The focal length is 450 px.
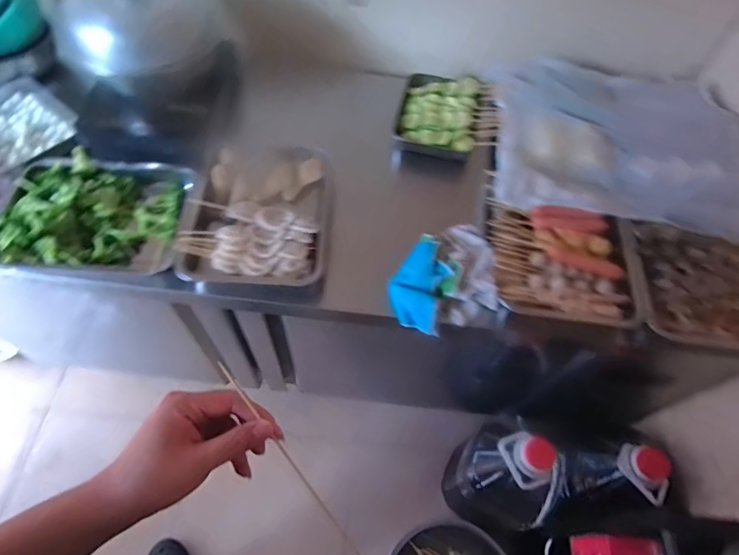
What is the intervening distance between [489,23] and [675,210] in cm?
160.7

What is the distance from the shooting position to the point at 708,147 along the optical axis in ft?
3.09

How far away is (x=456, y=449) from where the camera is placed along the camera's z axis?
140.8 cm

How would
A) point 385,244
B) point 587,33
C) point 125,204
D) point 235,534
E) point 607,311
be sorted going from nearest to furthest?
point 607,311
point 125,204
point 385,244
point 235,534
point 587,33

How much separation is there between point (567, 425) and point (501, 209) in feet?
2.11

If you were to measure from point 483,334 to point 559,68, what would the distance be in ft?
2.38

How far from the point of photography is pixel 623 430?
1139 mm

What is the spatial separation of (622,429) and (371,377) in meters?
0.71

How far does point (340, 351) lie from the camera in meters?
1.47

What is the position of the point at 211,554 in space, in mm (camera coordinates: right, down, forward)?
(-468, 821, 1342)

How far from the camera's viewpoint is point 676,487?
110.7 centimetres

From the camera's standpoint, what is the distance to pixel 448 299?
0.82 meters

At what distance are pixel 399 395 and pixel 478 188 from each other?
0.71 metres

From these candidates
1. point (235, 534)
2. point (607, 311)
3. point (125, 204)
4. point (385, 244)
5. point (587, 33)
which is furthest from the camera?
point (587, 33)

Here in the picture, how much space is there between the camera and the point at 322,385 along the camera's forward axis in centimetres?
146.8

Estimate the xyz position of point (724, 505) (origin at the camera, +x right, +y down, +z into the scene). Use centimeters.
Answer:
(76.8, 49.2, 97.8)

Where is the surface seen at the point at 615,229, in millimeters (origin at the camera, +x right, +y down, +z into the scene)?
(492, -95, 905)

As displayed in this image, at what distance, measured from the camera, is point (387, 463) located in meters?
1.43

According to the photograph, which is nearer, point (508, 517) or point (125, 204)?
point (125, 204)

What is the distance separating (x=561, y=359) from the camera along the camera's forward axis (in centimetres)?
118.7

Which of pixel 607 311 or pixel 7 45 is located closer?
pixel 607 311

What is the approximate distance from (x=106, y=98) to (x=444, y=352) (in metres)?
1.11
